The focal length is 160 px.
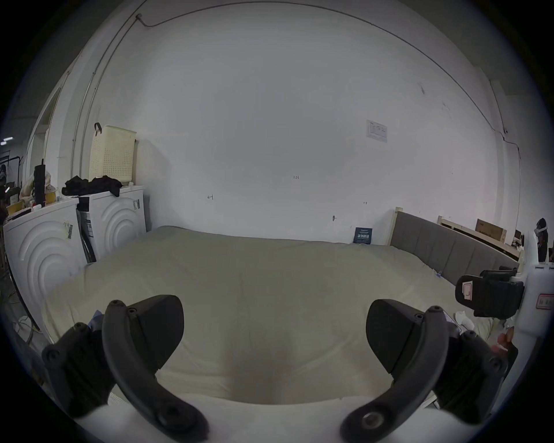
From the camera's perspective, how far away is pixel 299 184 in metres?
1.183

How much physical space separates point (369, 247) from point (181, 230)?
1.463m

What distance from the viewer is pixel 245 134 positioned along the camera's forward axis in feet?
3.570

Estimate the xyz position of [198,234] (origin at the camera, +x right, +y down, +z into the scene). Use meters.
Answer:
(-0.566, 0.092, 1.094)

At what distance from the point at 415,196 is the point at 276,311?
163.8 cm

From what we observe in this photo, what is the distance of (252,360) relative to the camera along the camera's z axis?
12.06 inches

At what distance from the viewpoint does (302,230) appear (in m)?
1.265

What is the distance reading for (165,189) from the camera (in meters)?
1.158

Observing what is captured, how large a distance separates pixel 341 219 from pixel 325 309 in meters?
0.888

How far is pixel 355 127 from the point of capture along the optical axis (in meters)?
1.084

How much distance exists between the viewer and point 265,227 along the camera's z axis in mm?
1249

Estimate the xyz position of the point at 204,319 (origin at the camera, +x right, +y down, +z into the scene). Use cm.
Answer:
(-22.1, 29.7, 40.9)

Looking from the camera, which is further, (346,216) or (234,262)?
(346,216)

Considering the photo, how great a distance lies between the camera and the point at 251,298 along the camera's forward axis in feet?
1.774

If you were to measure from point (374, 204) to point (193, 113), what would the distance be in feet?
5.515

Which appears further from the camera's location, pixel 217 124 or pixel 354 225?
pixel 354 225

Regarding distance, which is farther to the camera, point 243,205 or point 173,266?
point 243,205

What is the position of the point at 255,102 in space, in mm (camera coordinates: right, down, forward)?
(-167, -916, 1025)

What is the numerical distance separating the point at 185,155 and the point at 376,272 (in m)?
1.546

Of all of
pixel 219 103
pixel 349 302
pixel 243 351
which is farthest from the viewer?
pixel 219 103

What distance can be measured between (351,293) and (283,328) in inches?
13.50

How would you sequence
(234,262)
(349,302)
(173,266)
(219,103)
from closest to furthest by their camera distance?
(349,302) → (173,266) → (234,262) → (219,103)

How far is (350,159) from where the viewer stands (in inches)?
45.14
